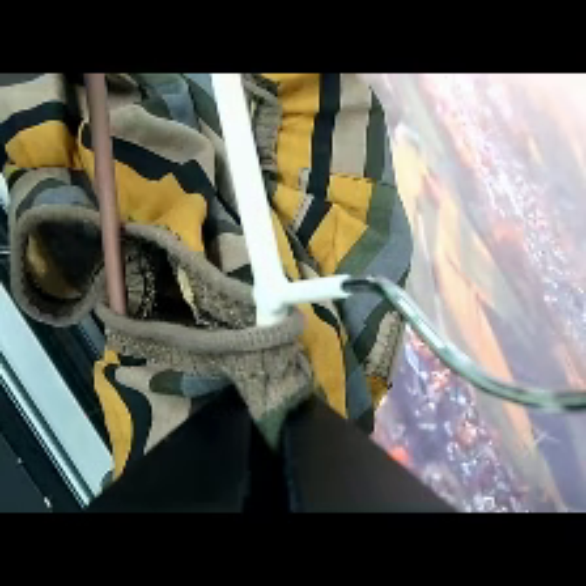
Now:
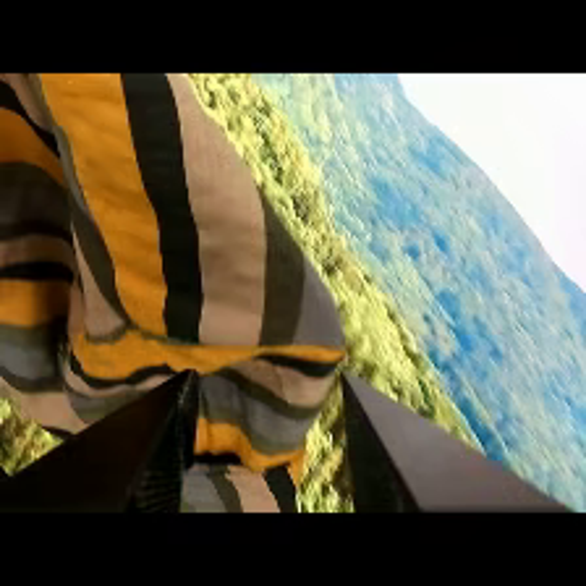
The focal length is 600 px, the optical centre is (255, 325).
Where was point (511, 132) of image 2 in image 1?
out of view
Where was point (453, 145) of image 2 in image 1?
out of view
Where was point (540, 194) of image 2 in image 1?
out of view
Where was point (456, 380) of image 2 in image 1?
out of view
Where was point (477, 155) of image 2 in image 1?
out of view
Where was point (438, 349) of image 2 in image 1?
out of view
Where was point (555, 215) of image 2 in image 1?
out of view
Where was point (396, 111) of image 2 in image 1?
out of view
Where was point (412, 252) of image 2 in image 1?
out of view
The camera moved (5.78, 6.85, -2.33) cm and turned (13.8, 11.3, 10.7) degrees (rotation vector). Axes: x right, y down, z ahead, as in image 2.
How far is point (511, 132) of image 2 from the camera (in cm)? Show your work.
Same point in image 1: out of view, so can't triangulate
Depth by eye: about 58.9 cm
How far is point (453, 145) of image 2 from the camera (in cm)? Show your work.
Same point in image 1: out of view, so can't triangulate
Depth by eye: about 57.5 cm
